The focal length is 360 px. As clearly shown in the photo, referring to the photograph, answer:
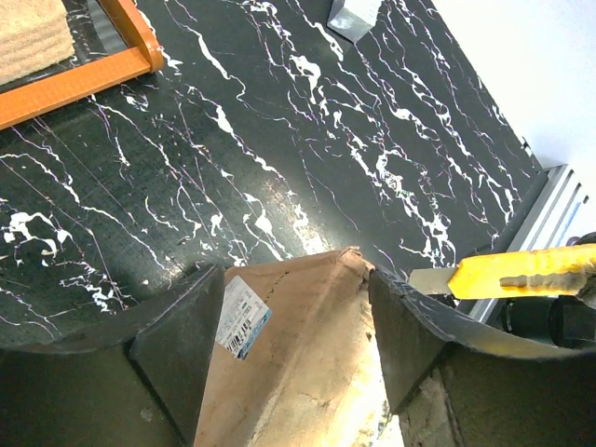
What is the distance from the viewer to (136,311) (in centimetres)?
9.5

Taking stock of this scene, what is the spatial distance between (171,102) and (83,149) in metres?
0.09

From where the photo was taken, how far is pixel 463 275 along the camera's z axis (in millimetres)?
136

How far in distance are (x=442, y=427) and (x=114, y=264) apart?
0.959 ft

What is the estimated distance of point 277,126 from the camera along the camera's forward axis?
38.6cm

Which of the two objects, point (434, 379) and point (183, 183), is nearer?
point (434, 379)

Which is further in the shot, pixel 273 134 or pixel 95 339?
pixel 273 134

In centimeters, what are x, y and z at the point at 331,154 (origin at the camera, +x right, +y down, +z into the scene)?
(3.7, -8.3, 41.3)

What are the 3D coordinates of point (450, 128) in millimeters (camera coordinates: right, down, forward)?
(212, -139, 508)

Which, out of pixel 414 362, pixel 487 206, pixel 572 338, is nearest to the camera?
pixel 414 362

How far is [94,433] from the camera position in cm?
6.2

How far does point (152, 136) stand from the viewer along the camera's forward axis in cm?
32.8

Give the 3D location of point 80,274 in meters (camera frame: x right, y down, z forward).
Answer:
(-0.176, 0.038, 0.290)

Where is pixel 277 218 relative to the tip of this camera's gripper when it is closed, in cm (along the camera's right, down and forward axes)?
(-2.1, -2.8, 22.4)

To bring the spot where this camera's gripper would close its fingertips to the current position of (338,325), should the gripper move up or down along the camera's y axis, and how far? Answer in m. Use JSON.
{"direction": "down", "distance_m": 0.020}

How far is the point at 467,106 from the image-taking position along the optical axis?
0.53 metres

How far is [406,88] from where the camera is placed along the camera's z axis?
479mm

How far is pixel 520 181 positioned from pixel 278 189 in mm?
415

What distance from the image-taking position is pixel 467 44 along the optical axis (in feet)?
1.79

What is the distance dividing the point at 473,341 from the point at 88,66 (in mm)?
334

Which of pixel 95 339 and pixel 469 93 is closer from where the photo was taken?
pixel 95 339

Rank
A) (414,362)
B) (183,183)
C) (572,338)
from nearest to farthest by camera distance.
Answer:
(414,362)
(183,183)
(572,338)

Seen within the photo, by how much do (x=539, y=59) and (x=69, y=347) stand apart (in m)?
0.68

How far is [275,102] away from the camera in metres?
0.39

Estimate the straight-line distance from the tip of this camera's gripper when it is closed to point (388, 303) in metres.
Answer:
0.04

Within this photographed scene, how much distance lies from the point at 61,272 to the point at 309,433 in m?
0.25

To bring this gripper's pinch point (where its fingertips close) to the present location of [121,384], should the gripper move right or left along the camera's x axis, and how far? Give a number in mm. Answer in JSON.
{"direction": "left", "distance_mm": 31}
